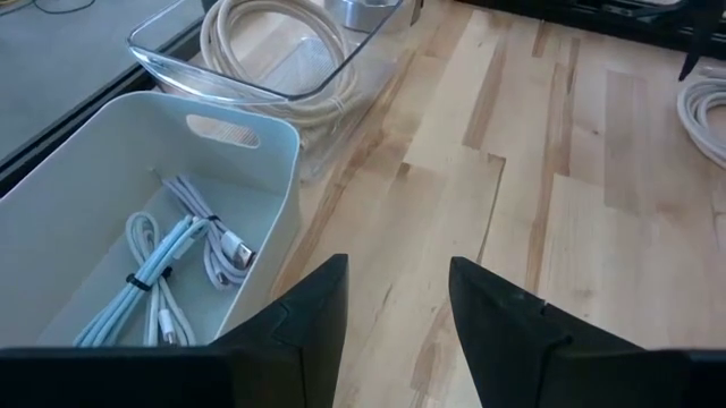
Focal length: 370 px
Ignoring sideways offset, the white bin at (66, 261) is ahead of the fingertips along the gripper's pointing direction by 11.3 cm.
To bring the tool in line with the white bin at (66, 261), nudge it left.
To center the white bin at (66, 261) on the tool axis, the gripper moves 20.6 cm left and 5.8 cm down.
